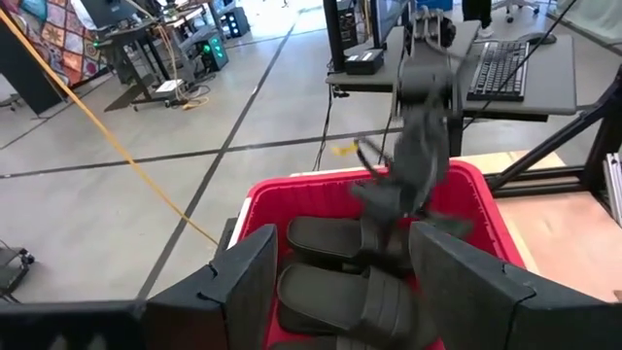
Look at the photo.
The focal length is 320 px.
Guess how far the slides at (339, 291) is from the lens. 0.53 m
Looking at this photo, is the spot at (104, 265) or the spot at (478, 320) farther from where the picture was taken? The spot at (104, 265)
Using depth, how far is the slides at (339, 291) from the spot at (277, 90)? 3.63 m
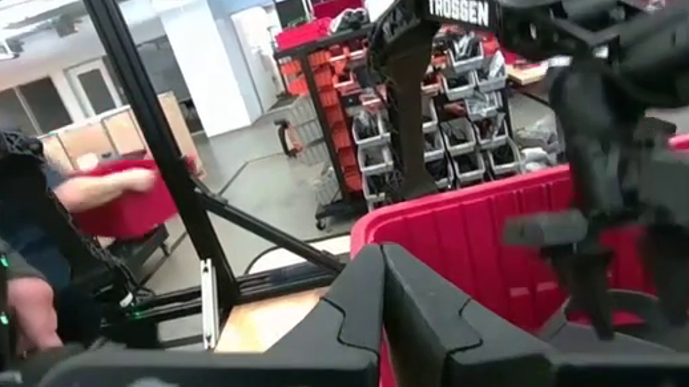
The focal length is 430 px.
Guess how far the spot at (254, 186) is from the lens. 4.23 m
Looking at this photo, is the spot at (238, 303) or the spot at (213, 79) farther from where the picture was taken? The spot at (213, 79)
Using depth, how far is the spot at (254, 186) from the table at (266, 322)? 3.60 m
